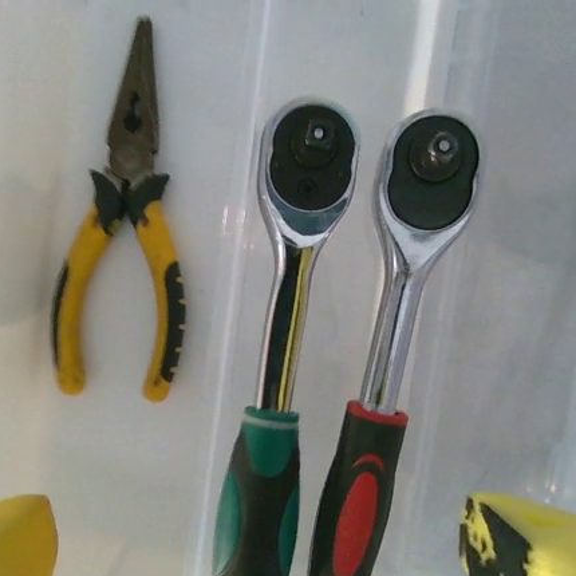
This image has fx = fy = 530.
the case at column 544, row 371 sideways correction - right by 12.7 cm
the yellow pliers distance from fingertips - 16.6 cm
